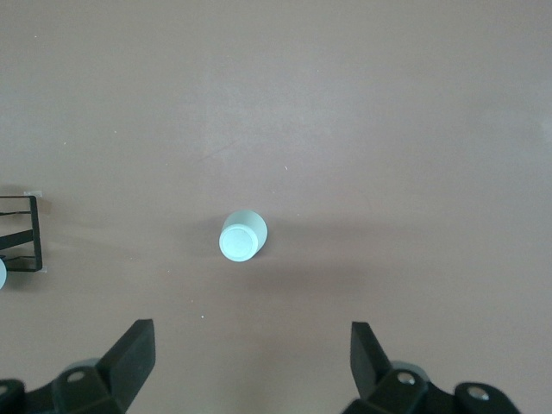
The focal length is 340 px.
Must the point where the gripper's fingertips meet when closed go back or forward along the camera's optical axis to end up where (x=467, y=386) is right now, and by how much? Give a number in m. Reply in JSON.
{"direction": "back", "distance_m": 0.066}

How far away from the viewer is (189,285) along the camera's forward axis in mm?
579

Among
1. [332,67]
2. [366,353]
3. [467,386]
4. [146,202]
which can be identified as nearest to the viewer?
[467,386]

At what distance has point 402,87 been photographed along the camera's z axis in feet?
1.73

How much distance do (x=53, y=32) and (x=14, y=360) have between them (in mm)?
578

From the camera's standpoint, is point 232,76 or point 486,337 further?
point 486,337

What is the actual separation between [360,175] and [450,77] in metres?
0.21

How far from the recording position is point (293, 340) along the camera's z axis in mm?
589

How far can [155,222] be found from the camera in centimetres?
56.6

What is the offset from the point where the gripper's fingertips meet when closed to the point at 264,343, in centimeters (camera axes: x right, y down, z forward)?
(-1.4, 18.0, 42.7)

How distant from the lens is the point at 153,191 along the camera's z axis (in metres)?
0.56

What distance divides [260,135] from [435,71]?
296 mm

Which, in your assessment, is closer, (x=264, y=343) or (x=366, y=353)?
(x=366, y=353)

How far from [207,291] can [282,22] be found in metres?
0.46

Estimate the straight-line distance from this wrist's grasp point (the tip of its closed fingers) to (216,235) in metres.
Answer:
0.41

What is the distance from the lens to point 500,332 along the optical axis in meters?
0.58

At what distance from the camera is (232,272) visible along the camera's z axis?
0.57 metres

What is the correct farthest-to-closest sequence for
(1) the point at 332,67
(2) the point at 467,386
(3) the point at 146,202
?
(3) the point at 146,202
(1) the point at 332,67
(2) the point at 467,386

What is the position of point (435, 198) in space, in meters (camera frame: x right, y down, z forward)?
(0.260, -0.016, 0.551)

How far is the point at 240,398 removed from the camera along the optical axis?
60.6 centimetres

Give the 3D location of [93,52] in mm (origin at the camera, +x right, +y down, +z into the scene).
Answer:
(-296, -251, 531)

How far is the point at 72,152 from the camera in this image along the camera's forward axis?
553 millimetres

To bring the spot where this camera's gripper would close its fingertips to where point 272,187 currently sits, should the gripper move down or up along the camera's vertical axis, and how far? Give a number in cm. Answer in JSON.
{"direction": "up", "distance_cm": 9.4}

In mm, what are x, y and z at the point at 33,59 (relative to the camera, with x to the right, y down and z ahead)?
(-395, -240, 534)

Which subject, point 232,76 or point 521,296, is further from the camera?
point 521,296

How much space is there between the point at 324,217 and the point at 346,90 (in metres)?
0.21

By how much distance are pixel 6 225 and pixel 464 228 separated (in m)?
0.78
